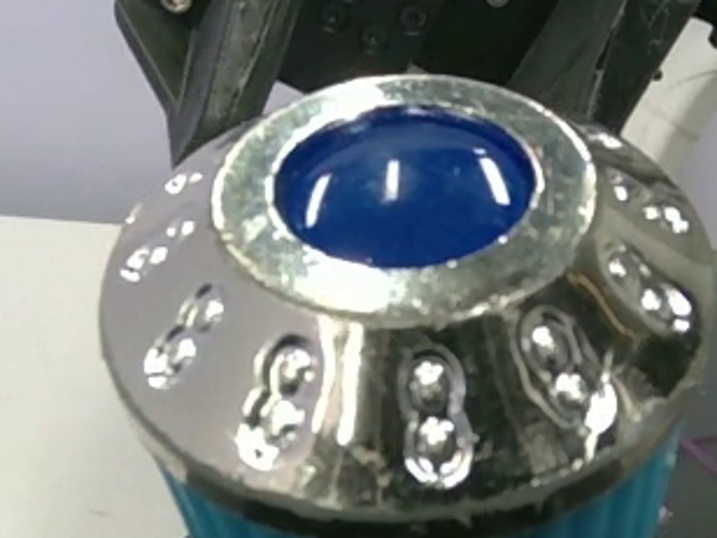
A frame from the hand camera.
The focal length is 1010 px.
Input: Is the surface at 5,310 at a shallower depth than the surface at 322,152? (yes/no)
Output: No.
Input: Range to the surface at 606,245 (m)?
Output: Roughly 0.064 m.
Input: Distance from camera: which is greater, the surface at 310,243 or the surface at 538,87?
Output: The surface at 538,87.
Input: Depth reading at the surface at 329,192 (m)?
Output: Roughly 0.071 m.
